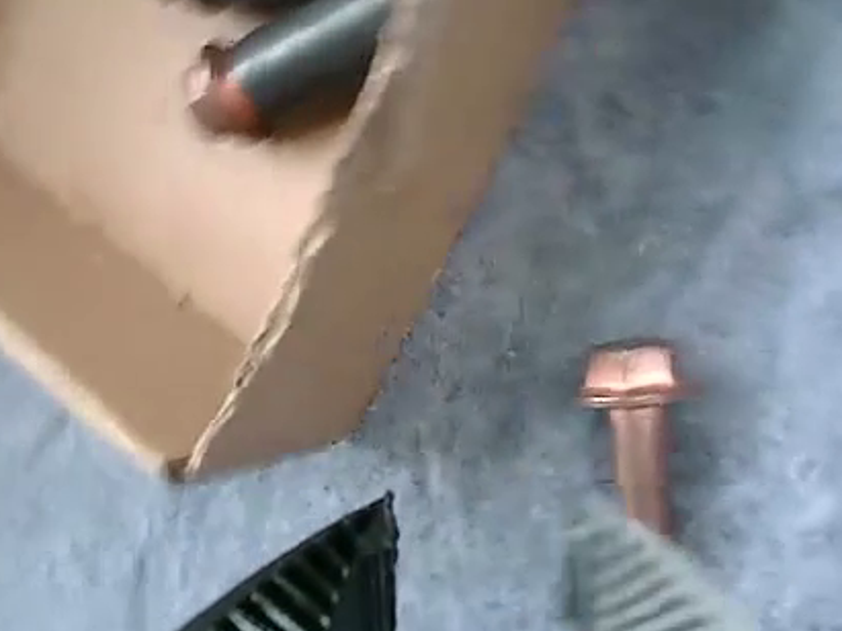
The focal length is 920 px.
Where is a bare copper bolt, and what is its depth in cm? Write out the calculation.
Pixel: (634, 418)
Edges: (623, 500), (632, 346)
Span in the image = sqrt((632 - 623)**2 + (500 - 346)**2) = 154 px
Physical span ~ 2.6 cm
Distance from the camera = focal length * physical span / span in the image = 920 * 2.6 / 154 = 15.5 cm
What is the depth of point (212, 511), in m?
0.206
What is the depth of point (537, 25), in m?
0.151
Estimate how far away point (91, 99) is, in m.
0.212
